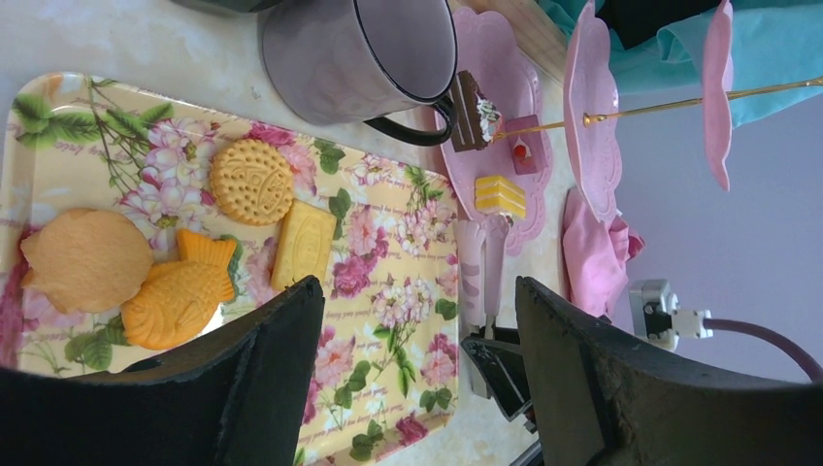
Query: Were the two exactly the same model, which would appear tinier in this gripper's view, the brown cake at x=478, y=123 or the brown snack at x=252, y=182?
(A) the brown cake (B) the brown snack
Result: (A) the brown cake
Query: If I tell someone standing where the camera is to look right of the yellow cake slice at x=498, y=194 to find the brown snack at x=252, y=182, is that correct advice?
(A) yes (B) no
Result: (B) no
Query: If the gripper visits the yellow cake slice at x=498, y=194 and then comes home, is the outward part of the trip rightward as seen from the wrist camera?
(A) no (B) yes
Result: (B) yes
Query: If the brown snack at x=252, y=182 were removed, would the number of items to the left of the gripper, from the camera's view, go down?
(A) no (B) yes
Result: (B) yes
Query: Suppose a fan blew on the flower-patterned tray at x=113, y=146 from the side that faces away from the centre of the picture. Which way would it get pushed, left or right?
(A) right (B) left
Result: (A) right
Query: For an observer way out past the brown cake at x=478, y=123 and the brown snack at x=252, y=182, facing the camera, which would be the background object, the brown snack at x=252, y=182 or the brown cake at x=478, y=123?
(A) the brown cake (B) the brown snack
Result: (B) the brown snack
